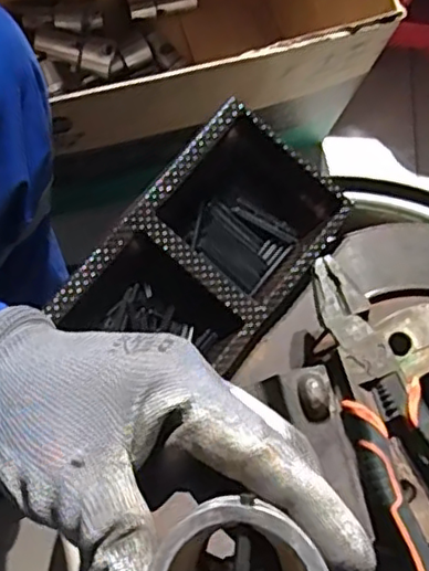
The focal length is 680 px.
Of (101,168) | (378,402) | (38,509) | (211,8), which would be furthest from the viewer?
(211,8)

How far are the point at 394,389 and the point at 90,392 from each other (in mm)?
246

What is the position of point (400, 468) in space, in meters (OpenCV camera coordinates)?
(0.110, 0.110, 0.423)

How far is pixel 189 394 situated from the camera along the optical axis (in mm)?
219

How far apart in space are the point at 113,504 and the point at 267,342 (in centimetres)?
26.7

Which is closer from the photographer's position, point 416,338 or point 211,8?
point 416,338

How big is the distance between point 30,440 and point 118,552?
0.149ft

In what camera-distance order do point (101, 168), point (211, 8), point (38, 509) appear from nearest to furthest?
point (38, 509)
point (101, 168)
point (211, 8)

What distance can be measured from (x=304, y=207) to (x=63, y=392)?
32.0 cm

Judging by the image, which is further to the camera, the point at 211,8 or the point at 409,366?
the point at 211,8

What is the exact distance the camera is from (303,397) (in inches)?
15.36

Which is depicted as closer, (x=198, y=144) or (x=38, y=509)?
(x=38, y=509)

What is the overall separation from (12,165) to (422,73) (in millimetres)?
644

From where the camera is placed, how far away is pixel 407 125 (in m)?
0.874

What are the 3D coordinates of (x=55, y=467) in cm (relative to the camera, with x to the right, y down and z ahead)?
(-5.1, 5.8, 21.4)

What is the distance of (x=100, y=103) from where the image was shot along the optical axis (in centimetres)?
58.9

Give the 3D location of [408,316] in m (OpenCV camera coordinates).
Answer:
(0.120, 0.019, 0.444)

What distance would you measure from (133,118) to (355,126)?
1.151 feet

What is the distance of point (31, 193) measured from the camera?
1.390 ft

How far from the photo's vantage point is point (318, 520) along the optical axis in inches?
7.95

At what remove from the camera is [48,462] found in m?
0.215

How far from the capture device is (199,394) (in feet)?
0.720

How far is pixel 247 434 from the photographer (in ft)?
0.693
